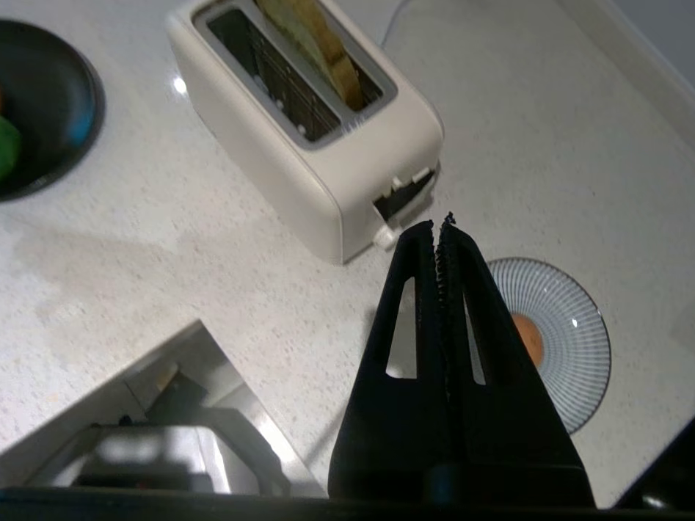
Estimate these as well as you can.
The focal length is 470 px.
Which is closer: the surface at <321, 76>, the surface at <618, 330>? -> The surface at <321, 76>.
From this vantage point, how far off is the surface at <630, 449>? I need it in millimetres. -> 456 millimetres.
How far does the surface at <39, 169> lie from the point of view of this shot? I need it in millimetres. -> 485 millimetres.
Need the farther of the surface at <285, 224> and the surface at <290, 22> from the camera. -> The surface at <285, 224>.
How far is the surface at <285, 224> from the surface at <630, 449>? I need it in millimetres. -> 425 millimetres.
